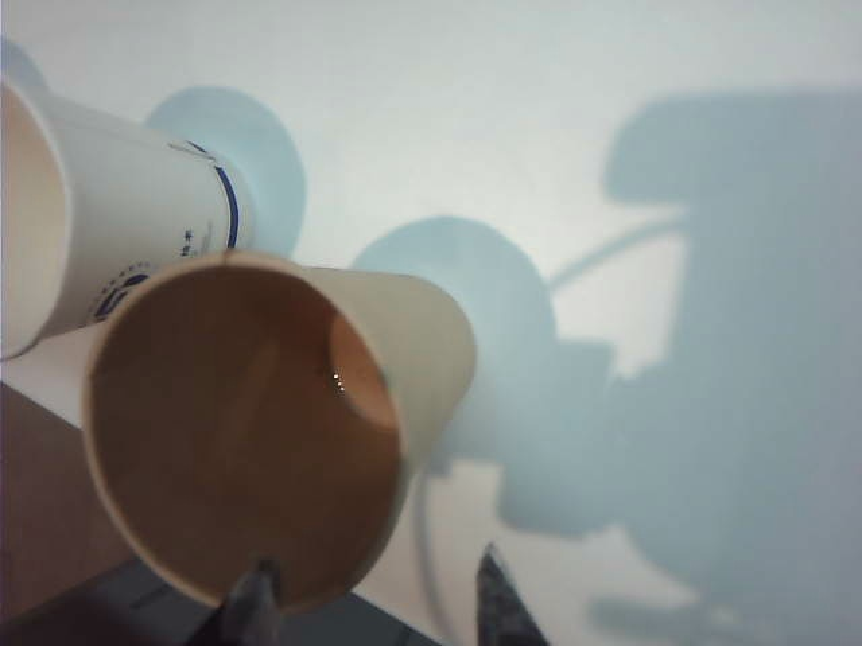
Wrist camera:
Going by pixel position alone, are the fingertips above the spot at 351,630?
yes
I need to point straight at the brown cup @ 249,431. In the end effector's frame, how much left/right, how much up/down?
left: 46 mm, down: 35 mm
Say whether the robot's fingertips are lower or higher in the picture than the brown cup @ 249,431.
lower
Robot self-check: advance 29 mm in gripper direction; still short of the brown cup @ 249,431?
yes
